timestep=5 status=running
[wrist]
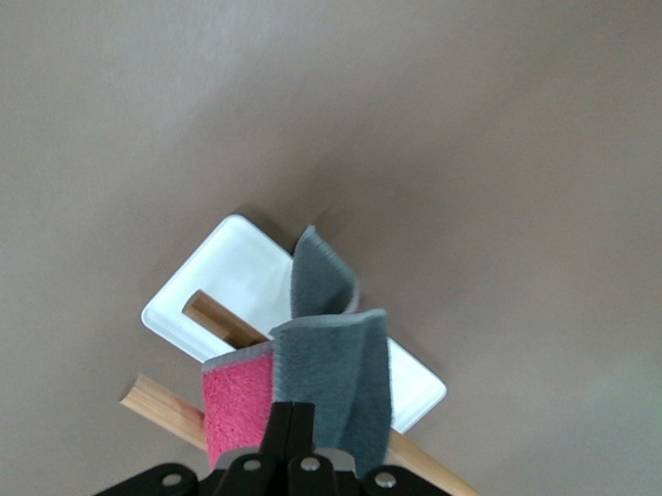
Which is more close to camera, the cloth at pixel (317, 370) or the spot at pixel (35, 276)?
the cloth at pixel (317, 370)
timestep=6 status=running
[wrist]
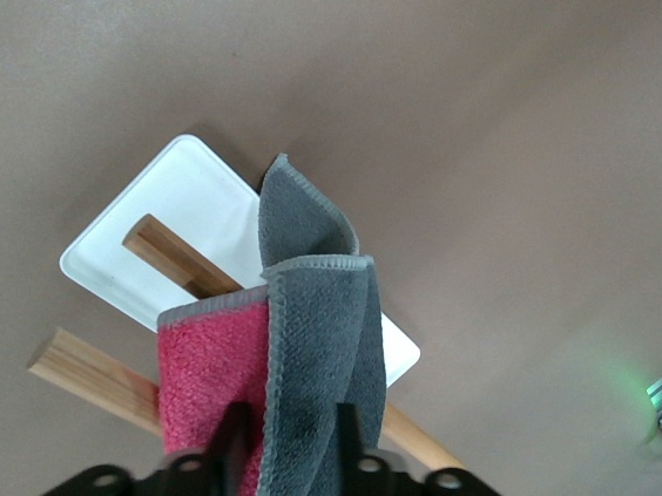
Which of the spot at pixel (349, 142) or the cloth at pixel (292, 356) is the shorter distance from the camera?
the cloth at pixel (292, 356)
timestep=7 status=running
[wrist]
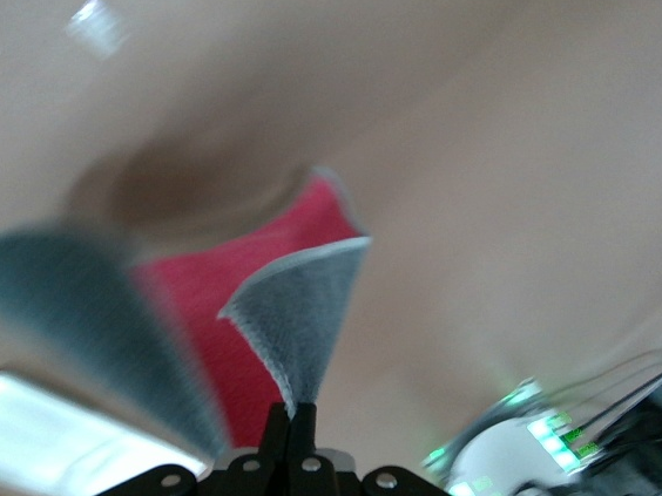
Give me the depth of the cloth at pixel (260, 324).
17.9 cm
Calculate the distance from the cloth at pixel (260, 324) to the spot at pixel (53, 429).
37.5 cm
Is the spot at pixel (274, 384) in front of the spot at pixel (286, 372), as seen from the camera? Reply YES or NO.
NO
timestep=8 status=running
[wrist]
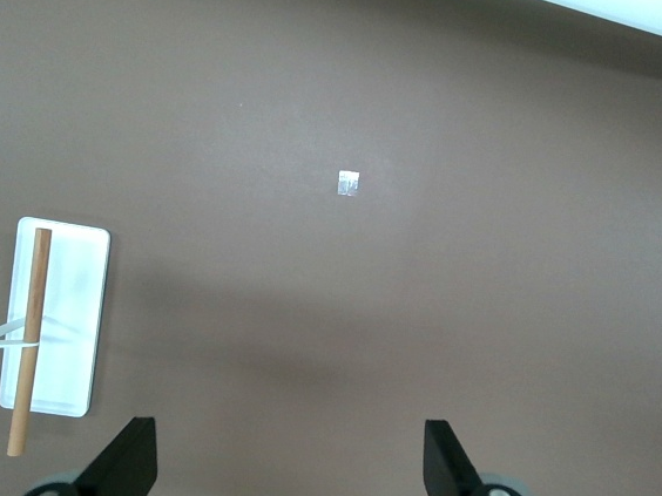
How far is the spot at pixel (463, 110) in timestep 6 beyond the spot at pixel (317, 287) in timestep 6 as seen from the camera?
13.4 cm
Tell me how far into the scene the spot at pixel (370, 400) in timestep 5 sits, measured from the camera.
22.8 cm
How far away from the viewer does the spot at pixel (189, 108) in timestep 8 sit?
55.3 cm
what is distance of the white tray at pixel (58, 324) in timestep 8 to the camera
55.2 cm
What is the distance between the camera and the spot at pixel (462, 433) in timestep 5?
42.7 cm
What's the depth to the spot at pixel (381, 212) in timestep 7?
45.2 cm
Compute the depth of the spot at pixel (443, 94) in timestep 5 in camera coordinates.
31.7 cm
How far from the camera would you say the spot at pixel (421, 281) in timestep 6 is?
34.0 cm
